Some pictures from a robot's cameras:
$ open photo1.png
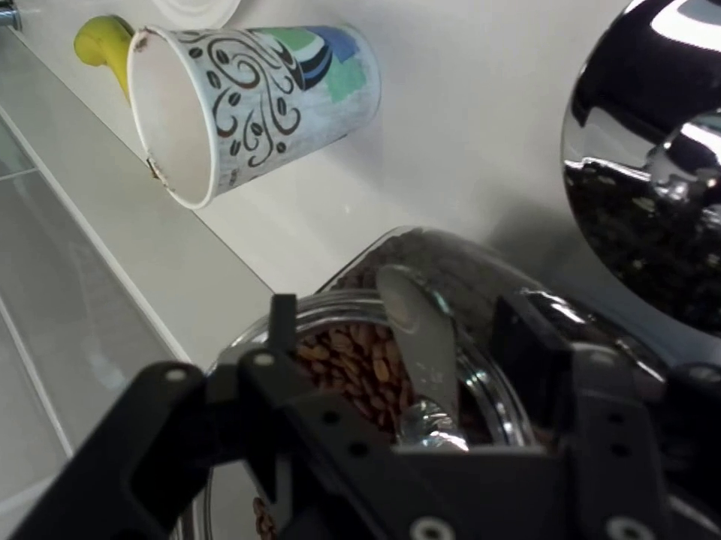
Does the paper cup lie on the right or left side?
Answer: Left
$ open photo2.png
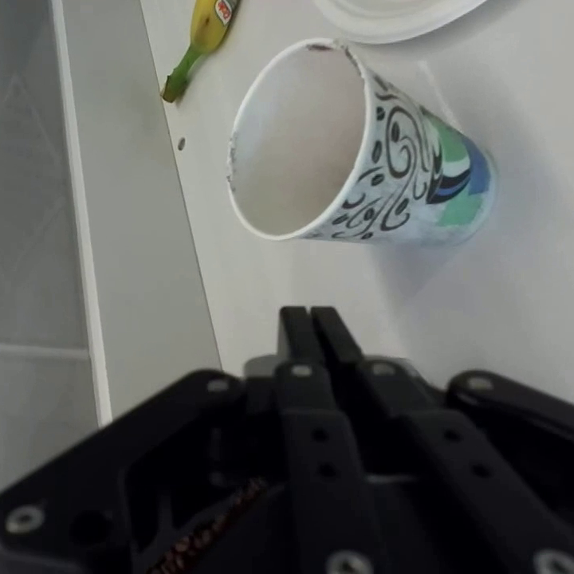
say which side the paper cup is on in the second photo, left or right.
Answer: Right
